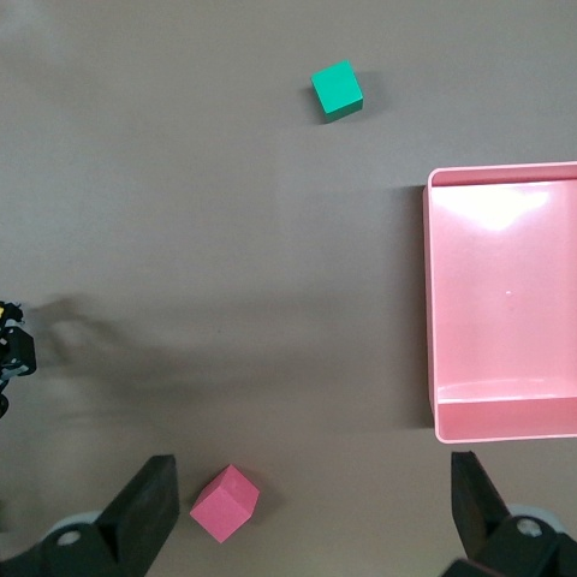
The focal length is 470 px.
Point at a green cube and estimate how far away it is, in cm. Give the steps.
Pixel: (337, 90)
Edge pixels: (327, 68), (347, 114)
Size in pixels = √((347 - 327)² + (114 - 68)²) = 50 px
Physical size ≈ 5.9 cm
Distance = focal length × physical size / size in pixels = 470 × 5.9 / 50 = 55.5 cm
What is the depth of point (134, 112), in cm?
60.8
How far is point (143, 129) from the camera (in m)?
0.611
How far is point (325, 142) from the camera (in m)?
0.609
